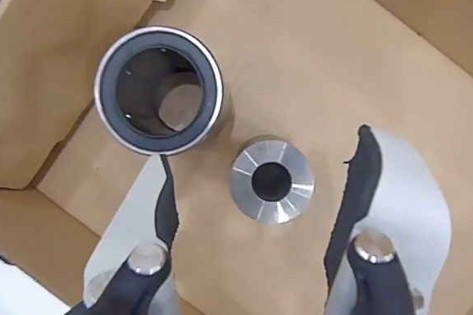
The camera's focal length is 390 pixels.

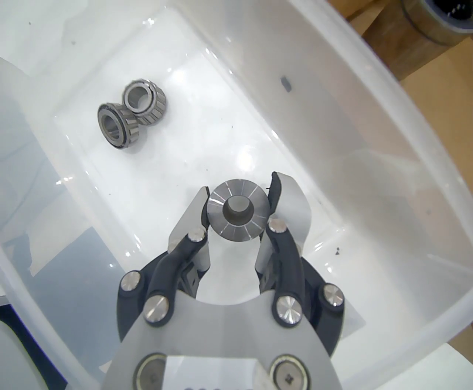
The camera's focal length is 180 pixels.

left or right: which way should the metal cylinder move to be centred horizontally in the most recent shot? left
